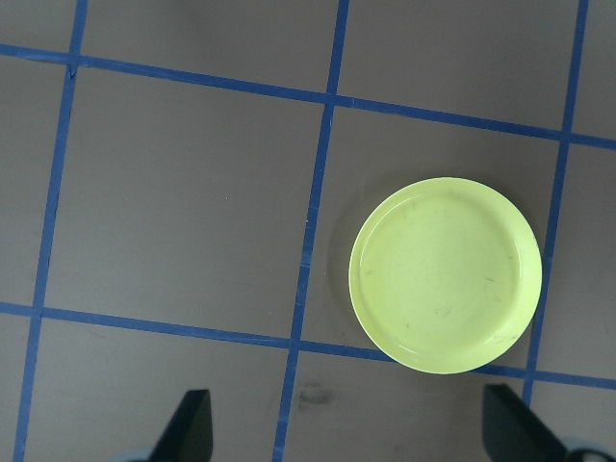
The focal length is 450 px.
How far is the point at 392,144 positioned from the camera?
42.7cm

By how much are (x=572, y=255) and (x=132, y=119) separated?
0.444 meters

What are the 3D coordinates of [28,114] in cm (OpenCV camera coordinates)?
(-26.1, -10.7, 40.9)

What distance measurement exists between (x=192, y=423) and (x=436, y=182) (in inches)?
13.61

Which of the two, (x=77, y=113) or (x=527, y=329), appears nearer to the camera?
(x=77, y=113)

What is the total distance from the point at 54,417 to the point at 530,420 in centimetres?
44.4

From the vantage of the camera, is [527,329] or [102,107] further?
[527,329]

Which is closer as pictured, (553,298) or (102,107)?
(102,107)

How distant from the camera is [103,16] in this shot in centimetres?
40.9

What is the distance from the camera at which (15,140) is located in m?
0.409

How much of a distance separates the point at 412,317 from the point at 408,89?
218 mm

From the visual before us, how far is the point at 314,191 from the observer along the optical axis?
425 millimetres

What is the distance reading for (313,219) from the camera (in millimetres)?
425

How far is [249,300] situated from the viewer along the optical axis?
425mm

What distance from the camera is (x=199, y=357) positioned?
0.424 meters

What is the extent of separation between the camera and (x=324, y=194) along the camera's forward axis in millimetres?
425

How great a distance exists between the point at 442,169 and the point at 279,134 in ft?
0.525

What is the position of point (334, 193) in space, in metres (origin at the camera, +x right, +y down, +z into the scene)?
(0.022, -0.035, 0.426)

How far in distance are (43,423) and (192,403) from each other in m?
0.384

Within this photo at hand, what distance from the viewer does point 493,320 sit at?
1.425ft

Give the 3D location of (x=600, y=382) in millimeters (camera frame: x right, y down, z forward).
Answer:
(290, 153, 446)
